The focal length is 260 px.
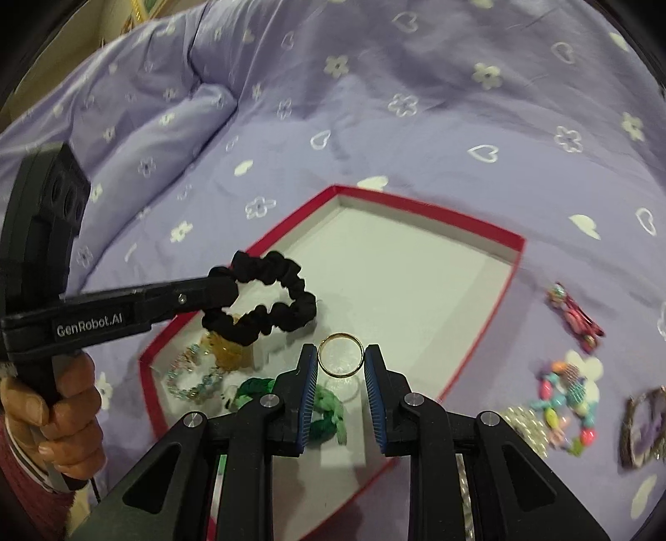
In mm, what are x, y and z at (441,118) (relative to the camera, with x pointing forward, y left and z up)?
(275, -141, 228)

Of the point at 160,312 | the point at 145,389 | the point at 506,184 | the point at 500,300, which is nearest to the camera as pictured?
the point at 160,312

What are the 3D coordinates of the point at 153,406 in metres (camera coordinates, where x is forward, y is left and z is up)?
(0.155, 0.154, -0.101)

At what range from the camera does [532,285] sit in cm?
15.5

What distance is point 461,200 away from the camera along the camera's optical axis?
220mm

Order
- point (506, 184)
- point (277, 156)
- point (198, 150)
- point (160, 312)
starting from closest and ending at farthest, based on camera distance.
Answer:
point (160, 312)
point (506, 184)
point (277, 156)
point (198, 150)

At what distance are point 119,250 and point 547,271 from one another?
0.650 meters

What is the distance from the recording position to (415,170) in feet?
0.868

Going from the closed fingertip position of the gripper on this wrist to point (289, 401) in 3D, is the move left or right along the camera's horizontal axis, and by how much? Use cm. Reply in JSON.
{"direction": "left", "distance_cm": 1.8}

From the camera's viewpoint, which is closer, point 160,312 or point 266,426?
point 266,426

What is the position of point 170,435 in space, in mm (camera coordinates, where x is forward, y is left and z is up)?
(55, 51, -45)

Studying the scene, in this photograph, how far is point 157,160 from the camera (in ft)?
1.383

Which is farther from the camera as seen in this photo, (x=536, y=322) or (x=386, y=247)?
(x=386, y=247)

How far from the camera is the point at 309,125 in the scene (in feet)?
1.216

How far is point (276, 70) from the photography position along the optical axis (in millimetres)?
370

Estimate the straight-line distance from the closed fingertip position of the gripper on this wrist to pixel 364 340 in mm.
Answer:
46

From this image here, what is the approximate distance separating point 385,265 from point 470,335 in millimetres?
91

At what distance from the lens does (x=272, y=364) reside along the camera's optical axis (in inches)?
7.07

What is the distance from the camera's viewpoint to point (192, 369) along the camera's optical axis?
0.625 ft

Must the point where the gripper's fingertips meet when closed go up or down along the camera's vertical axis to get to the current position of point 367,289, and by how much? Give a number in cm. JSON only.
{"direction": "up", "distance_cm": 3.4}

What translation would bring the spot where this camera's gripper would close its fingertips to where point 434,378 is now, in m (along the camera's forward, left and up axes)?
(0.011, -0.057, -0.019)

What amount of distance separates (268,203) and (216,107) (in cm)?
43.3

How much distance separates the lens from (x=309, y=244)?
0.838 feet

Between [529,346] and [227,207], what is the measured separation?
37.8cm

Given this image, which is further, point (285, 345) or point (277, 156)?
point (277, 156)

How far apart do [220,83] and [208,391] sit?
739mm

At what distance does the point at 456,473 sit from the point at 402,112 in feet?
1.286
